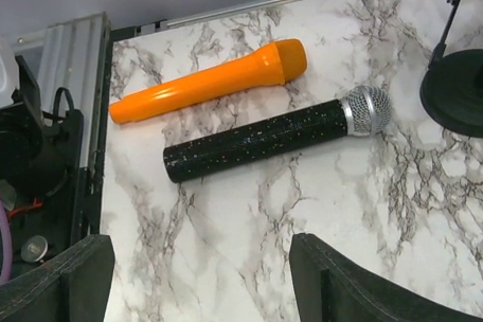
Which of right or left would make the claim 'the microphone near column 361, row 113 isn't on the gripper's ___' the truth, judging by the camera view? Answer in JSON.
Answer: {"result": "left"}
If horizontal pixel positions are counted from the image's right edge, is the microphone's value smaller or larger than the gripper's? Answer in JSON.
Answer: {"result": "smaller"}
